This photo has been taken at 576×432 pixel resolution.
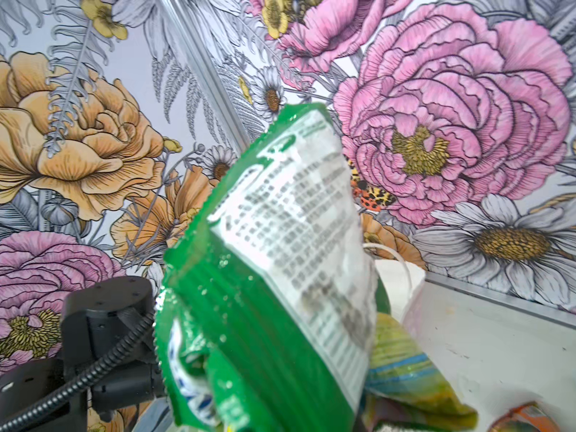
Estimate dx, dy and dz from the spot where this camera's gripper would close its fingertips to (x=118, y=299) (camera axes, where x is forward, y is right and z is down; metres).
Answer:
(0.141, -0.162, 0.018)

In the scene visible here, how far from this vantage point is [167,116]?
59.9cm

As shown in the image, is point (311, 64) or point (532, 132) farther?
point (311, 64)

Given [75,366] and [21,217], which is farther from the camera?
[21,217]

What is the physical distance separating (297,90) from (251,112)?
175 mm

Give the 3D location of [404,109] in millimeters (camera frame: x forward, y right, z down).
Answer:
(397, 194, -162)

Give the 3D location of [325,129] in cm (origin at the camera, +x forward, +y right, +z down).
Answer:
(8.0, 1.3, -2.6)

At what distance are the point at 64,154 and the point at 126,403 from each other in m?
0.46

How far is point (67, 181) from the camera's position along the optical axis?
49.3 centimetres

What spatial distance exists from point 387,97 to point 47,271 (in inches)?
27.49

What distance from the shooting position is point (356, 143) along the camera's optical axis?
1.631 feet

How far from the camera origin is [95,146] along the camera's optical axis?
1.688ft

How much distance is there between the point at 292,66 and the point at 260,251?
20.20 inches

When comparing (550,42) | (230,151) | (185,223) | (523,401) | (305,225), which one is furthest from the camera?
(230,151)

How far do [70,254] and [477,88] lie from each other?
756mm

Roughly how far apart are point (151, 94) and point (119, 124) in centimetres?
9.5

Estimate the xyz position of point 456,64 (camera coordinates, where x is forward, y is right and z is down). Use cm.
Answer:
(32.1, 22.6, -18.9)

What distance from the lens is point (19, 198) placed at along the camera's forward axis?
1.488ft

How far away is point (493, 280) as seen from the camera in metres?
0.48

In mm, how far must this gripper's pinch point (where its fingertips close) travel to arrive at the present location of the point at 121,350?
199

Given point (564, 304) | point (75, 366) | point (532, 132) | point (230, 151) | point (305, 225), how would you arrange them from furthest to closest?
1. point (230, 151)
2. point (564, 304)
3. point (532, 132)
4. point (75, 366)
5. point (305, 225)

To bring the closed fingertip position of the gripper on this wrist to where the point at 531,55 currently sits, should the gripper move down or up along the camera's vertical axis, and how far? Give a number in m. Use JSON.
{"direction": "up", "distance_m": 0.227}

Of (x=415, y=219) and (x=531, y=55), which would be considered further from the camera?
(x=415, y=219)

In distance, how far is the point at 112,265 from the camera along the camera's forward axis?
1.844ft

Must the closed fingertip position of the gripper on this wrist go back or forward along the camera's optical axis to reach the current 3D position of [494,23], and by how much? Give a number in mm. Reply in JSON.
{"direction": "forward", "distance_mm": 186}

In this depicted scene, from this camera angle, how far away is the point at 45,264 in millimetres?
487

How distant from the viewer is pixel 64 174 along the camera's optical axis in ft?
1.60
